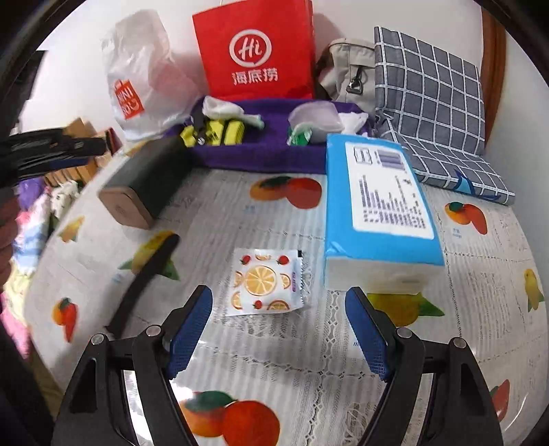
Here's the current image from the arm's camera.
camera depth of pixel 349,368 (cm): 12
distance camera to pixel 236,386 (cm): 12
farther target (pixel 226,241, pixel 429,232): pixel 226,241
